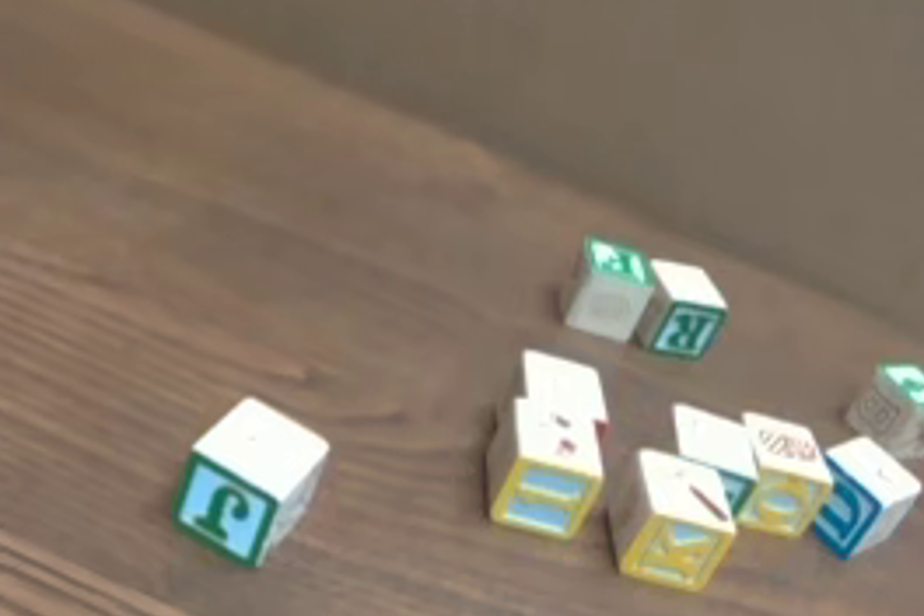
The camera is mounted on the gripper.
[request] In this image, is the lettered cube at x=673, y=526 narrower than 2.5 cm?
[reply] no
[request] Is the X-marked cube at x=540, y=460's width under 7 cm?
[reply] yes
